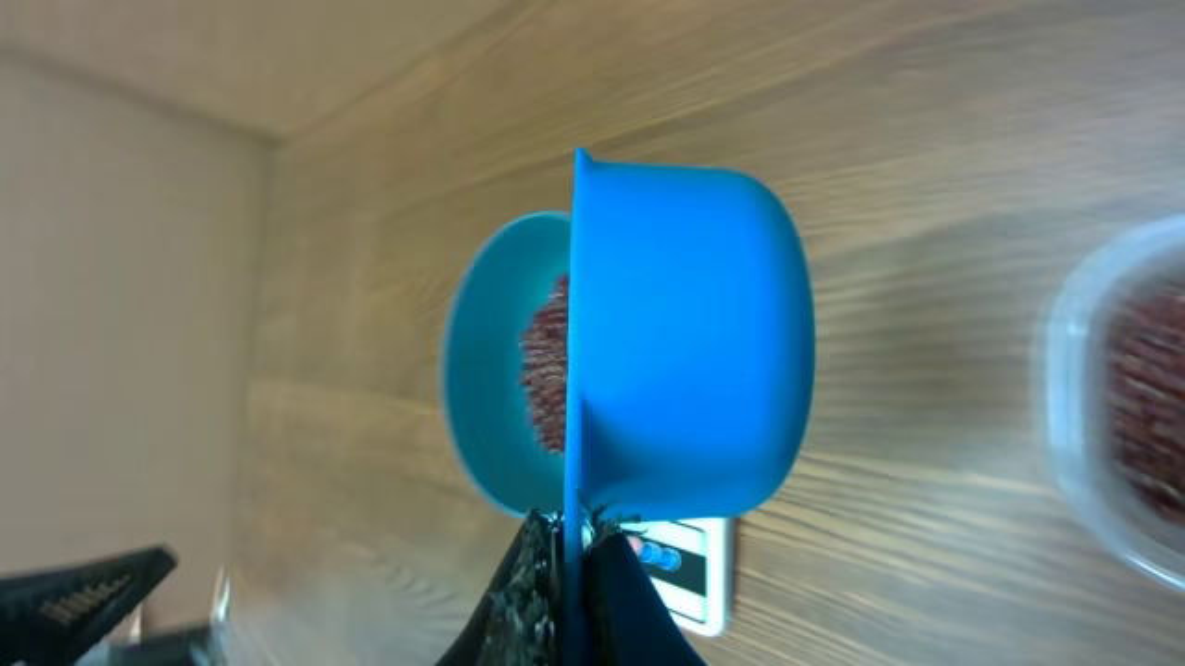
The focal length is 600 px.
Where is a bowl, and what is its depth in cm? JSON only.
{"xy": [521, 261], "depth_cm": 38.3}
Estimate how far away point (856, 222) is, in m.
0.32
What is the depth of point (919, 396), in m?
0.29
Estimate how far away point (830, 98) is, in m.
0.34
